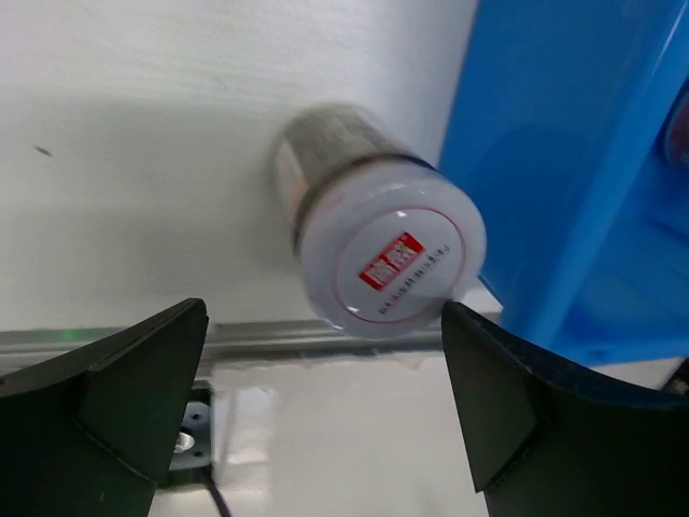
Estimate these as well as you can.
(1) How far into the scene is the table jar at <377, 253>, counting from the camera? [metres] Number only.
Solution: 0.130
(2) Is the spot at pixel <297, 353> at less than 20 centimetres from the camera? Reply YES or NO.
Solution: NO.
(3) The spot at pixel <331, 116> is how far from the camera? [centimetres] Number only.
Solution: 18.5
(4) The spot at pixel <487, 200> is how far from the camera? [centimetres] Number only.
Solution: 18.1
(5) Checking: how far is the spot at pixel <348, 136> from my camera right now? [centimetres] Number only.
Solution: 15.7
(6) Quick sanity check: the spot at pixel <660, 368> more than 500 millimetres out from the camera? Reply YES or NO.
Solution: NO.
